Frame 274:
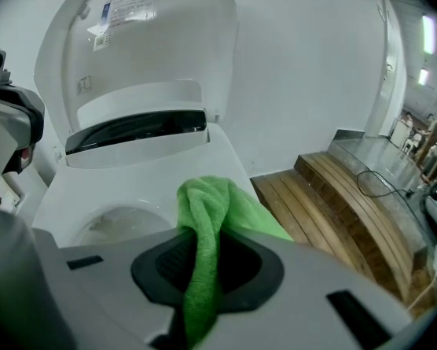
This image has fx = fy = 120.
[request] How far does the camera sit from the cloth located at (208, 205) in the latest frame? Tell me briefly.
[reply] About 10.0 centimetres from the camera.
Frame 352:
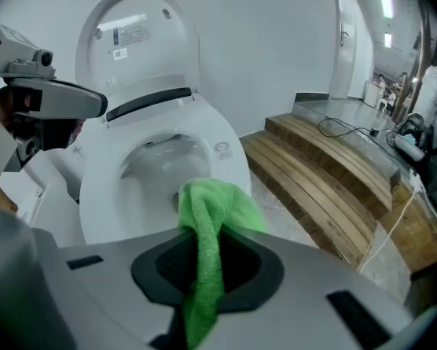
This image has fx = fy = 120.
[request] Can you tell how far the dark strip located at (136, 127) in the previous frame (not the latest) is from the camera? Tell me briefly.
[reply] About 15.1 centimetres.
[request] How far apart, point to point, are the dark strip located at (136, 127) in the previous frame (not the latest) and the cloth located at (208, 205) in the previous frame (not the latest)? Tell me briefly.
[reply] About 16.4 centimetres apart.
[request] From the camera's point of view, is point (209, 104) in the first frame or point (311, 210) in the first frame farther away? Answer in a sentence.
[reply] Point (311, 210) in the first frame is deeper.
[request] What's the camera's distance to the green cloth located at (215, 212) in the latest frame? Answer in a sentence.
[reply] I'd estimate 10.1 centimetres.
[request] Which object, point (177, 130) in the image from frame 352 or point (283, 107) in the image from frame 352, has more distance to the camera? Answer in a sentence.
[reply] The more distant is point (283, 107) in the image from frame 352.
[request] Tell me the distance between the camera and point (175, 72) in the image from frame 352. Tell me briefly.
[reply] About 32.5 centimetres.
